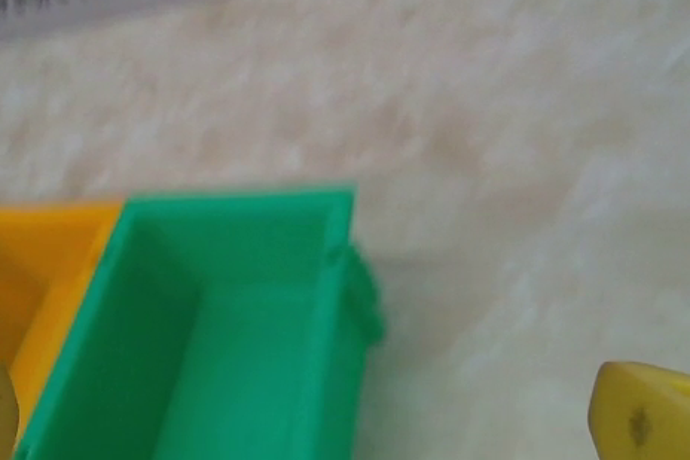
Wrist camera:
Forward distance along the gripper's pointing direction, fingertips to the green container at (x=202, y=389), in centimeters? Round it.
15 centimeters

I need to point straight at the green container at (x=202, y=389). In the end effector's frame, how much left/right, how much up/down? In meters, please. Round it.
Left 0.05 meters, down 0.16 meters

